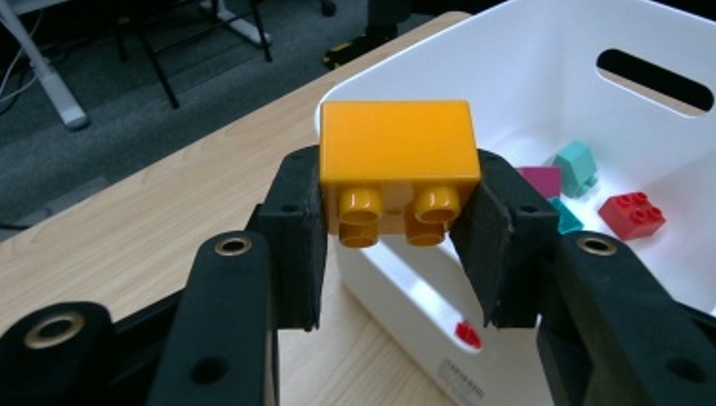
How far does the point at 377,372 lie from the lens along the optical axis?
0.873 ft

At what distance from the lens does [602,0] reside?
29.3cm

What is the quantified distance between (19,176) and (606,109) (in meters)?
1.651

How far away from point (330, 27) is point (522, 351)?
2.032m

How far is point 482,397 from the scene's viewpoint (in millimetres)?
203

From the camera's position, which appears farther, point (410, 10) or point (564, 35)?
point (410, 10)

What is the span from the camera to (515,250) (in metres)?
0.068

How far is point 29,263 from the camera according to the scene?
12.72 inches

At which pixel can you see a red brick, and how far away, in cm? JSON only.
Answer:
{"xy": [635, 214], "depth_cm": 31.4}

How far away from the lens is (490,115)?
344 millimetres

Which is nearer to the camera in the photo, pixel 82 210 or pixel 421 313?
pixel 421 313

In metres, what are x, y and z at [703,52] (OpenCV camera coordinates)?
(0.227, -0.099, 0.264)

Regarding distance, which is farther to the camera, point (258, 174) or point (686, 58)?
point (258, 174)

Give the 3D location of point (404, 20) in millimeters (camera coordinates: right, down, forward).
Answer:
(178, -696, 1557)

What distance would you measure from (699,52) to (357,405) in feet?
1.043

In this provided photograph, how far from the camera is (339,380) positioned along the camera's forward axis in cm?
26.4

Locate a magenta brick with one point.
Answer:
[537, 180]

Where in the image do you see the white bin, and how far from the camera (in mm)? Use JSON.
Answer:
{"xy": [536, 54], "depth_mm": 328}

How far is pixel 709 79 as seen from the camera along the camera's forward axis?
0.268 meters

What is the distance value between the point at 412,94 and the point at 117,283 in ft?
0.836

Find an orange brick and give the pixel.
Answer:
[397,164]
